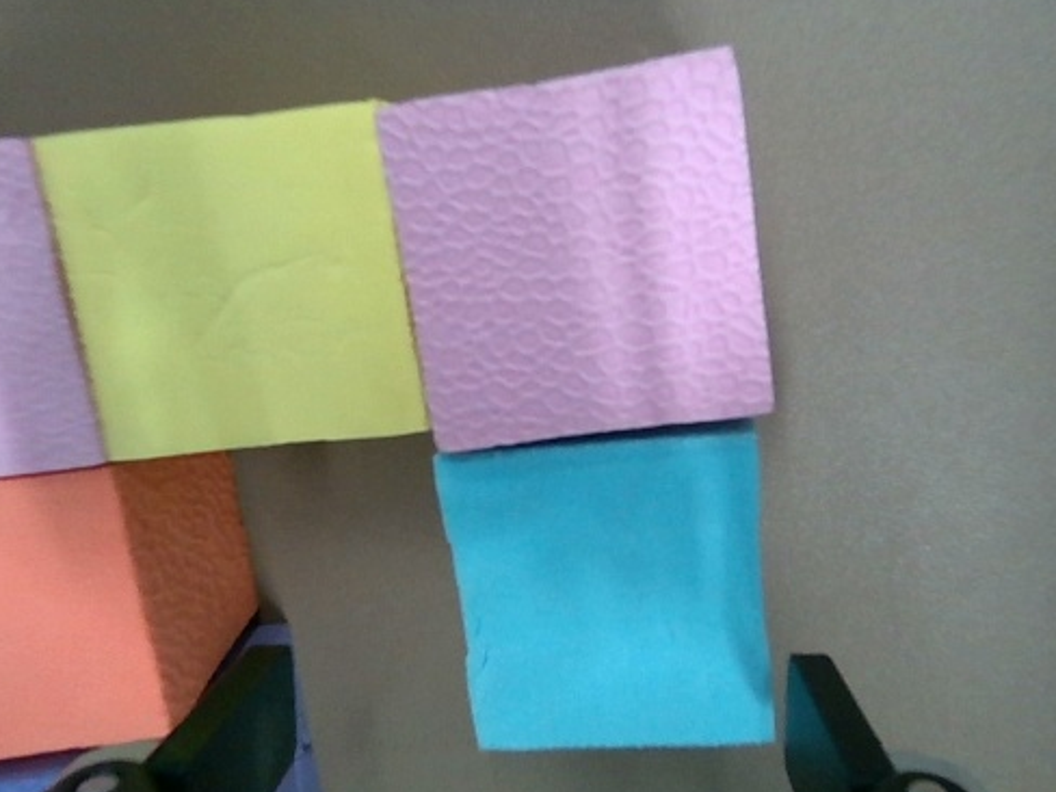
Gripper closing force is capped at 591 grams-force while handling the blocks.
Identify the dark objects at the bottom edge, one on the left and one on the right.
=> Gripper fingers
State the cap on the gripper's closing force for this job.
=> The closing force is capped at 591 grams-force.
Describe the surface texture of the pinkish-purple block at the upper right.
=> It has a bumpy, pebbled texture like embossed leather.
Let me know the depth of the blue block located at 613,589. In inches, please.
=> 6 inches
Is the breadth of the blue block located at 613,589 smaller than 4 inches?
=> yes
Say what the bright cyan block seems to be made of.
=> Soft foam
